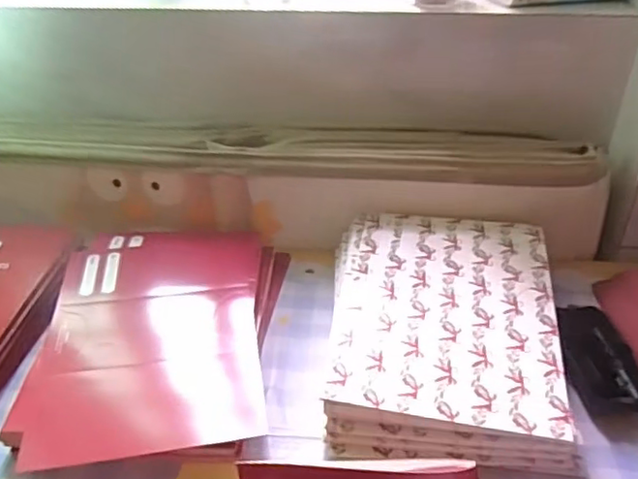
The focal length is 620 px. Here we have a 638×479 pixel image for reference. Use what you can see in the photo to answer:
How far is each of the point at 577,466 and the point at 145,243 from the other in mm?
451

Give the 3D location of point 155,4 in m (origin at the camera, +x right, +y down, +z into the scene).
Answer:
(-0.179, -0.257, 0.690)

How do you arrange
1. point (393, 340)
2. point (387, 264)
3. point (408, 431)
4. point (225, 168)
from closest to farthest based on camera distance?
point (408, 431)
point (393, 340)
point (387, 264)
point (225, 168)

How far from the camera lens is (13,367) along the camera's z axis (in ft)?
1.730

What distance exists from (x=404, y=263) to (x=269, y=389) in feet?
0.552

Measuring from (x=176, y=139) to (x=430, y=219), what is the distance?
0.281 metres

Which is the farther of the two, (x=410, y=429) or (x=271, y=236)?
(x=271, y=236)

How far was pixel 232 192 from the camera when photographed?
0.671m

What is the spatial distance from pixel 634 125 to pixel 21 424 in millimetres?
622

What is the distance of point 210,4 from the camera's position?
0.692 meters

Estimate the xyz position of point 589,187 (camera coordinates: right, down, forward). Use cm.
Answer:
(27.2, -5.2, 63.0)

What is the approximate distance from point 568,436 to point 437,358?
0.107 meters

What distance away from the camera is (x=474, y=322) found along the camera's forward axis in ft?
1.672

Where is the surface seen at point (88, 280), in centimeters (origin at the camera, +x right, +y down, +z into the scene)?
(-22.0, 4.0, 59.2)

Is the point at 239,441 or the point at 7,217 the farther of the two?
the point at 7,217

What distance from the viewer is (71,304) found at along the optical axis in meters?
0.555

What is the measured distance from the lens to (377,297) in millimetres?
535

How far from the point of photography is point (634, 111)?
0.637m

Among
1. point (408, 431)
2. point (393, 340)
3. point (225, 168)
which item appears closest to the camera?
point (408, 431)

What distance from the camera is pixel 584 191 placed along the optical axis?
2.063 ft

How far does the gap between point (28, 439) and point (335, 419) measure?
0.734 feet

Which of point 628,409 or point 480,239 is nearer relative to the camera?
point 628,409

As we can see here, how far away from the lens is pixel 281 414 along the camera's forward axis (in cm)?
49.8
